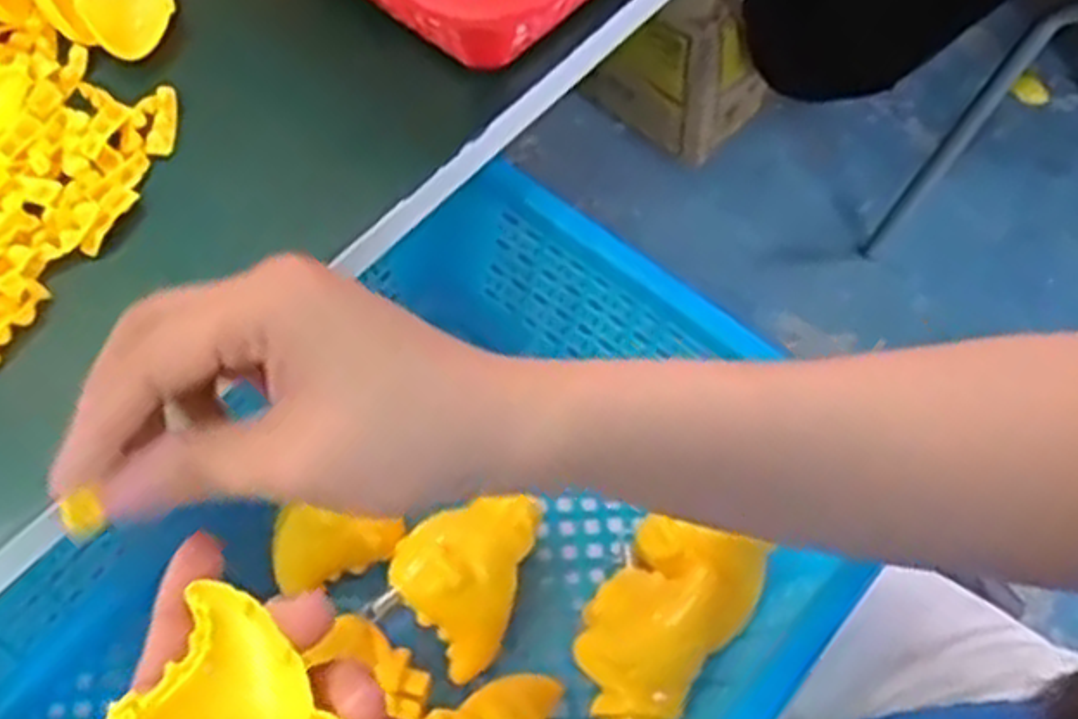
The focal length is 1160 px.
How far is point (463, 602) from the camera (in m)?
0.43
